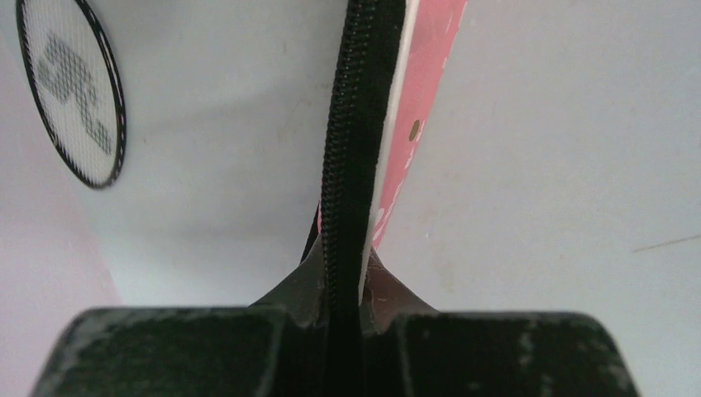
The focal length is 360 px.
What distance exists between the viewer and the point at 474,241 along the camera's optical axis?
0.653 ft

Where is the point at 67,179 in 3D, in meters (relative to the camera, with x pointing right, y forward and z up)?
(-0.409, 0.504, 0.029)

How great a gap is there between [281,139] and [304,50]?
0.064m

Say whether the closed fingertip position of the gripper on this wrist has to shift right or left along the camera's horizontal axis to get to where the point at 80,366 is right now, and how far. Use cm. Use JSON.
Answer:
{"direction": "left", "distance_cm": 2.2}

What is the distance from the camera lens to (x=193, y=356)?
31mm

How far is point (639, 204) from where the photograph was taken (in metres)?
0.152

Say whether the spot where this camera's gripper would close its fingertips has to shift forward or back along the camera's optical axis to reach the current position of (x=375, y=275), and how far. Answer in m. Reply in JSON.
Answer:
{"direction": "back", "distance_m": 0.052}

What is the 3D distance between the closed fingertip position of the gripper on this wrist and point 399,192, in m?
0.075

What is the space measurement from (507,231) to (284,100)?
16.0 centimetres

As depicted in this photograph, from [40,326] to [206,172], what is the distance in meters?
0.404

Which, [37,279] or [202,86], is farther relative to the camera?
[37,279]

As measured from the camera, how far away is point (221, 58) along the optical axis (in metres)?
0.257

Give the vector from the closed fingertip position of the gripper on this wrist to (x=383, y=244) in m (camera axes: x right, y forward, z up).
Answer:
(0.023, 0.084, -0.012)

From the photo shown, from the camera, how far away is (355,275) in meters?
0.078

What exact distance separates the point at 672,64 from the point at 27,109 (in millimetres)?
675

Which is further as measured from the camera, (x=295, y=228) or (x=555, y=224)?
(x=295, y=228)

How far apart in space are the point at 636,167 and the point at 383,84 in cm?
13.8

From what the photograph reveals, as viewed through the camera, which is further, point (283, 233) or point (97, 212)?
point (97, 212)

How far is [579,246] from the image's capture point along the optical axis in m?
0.171

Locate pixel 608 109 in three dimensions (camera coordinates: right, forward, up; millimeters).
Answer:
(106, 147, 37)

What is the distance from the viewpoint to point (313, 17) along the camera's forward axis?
20.6cm

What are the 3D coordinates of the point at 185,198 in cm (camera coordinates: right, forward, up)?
(-16.4, 34.8, 0.1)

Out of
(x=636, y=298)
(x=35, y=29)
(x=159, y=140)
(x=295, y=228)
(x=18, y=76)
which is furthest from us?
(x=18, y=76)

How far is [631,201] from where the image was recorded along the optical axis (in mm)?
153

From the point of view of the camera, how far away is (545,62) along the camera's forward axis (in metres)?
0.153

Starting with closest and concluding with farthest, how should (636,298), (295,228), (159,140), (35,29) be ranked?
(636,298), (295,228), (159,140), (35,29)

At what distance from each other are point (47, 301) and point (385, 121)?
0.629 metres
